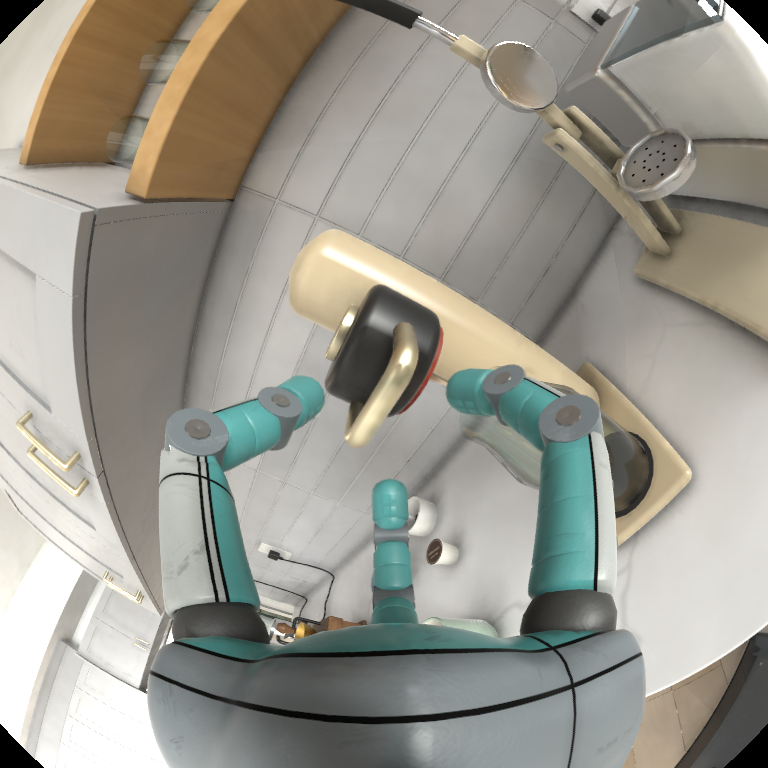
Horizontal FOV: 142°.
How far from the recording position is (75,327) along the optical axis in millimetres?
206

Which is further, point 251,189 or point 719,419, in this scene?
point 251,189

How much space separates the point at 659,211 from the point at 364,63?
49.4cm

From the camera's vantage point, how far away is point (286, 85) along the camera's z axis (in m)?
0.31

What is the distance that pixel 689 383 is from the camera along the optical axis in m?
0.23

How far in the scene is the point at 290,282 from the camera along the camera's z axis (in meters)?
0.27

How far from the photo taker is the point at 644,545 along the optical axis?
20.8 cm

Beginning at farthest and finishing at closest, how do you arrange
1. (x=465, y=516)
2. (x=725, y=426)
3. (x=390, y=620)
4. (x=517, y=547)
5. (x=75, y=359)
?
(x=465, y=516), (x=517, y=547), (x=75, y=359), (x=725, y=426), (x=390, y=620)

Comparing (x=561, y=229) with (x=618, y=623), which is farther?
(x=561, y=229)

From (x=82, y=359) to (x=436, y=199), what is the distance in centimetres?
54.5

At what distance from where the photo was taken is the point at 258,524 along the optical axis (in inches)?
34.16

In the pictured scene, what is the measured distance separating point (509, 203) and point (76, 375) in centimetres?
66.3

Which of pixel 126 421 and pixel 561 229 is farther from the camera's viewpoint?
pixel 561 229

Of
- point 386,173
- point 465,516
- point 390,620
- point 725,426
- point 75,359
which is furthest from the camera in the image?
point 465,516

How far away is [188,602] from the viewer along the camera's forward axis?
1.42 inches

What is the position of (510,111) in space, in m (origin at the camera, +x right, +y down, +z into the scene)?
(0.208, -0.449, 0.338)

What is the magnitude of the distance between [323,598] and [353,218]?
1229 mm

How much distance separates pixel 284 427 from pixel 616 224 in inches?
25.65

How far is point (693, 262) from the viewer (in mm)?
228

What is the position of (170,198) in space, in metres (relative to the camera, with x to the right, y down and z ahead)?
(-0.279, -0.243, 0.284)

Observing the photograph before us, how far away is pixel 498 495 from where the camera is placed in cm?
47.5

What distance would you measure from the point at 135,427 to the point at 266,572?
95.7 cm

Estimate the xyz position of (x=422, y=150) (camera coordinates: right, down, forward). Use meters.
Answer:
(0.061, -0.368, 0.387)
